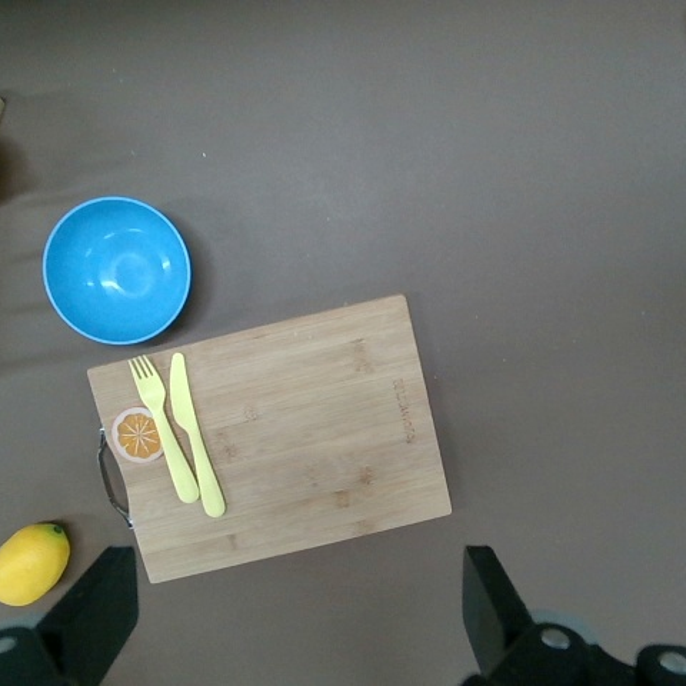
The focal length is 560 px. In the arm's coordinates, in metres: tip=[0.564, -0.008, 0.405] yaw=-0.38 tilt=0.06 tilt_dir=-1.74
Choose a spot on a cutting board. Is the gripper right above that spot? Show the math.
Cutting board: pixel (313, 408)
Going straight down, the gripper lands at: (321, 354)
Offset right in the picture ≈ -0.009 m
Offset up in the picture ≈ -0.055 m
Picture right, in the arm's axes = (cos(yaw), sin(yaw)) = (cos(-0.38), sin(-0.38)) = (0.929, -0.371)
Picture up, in the arm's axes = (-sin(yaw), cos(yaw)) = (0.371, 0.929)
Move = offset right × picture right + offset up × picture up = -0.009 × (0.929, -0.371) + (-0.055) × (0.371, 0.929) = (-0.029, -0.048) m
New position = tip + move = (0.564, -0.008) + (-0.029, -0.048) = (0.535, -0.056) m
Distance to move = √((-0.029)² + (-0.048)²) = 0.056 m
Lined up (within 0.02 m)? 0.056 ≥ 0.02, so no
